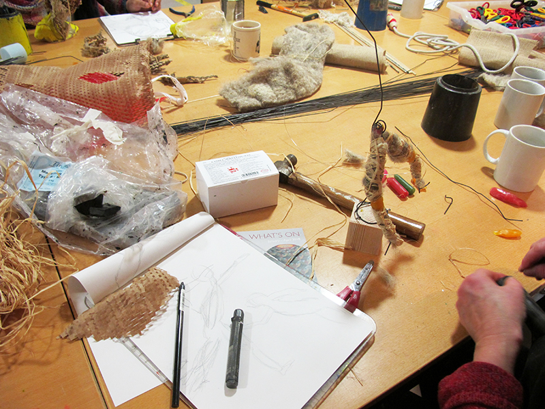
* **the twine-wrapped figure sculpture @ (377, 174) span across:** 3.5 inches.
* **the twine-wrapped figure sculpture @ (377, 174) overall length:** 7.1 inches.
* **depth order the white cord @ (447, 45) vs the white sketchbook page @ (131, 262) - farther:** The white cord.
